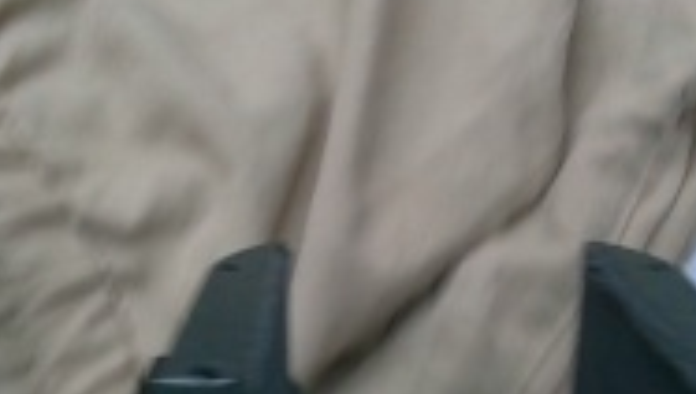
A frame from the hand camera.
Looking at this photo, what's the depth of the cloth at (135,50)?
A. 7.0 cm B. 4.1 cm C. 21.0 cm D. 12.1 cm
C. 21.0 cm
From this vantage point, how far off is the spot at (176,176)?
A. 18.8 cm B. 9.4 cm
A. 18.8 cm
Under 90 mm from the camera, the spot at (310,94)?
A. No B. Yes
A. No
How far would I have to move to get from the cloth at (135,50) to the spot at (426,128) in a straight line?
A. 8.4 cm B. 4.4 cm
A. 8.4 cm
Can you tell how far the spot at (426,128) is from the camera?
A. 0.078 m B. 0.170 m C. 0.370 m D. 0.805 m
B. 0.170 m
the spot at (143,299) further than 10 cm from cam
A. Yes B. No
A. Yes
